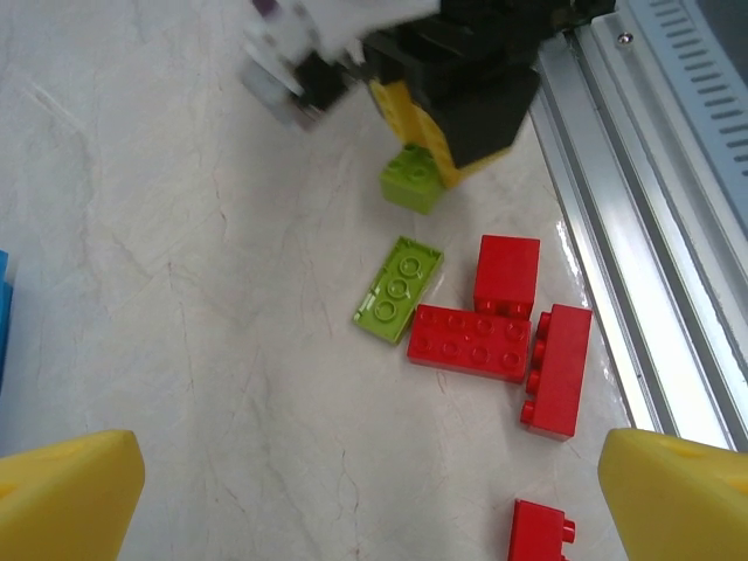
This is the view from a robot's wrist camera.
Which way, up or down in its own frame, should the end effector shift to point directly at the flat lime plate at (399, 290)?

down

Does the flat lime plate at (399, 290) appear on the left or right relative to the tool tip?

right

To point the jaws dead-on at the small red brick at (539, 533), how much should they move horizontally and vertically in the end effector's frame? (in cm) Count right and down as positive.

(7.5, 11.4)

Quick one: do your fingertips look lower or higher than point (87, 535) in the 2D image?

higher

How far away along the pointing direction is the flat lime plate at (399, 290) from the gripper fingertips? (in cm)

18.5

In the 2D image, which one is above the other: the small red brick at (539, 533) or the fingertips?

the fingertips

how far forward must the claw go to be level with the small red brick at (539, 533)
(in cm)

6.2

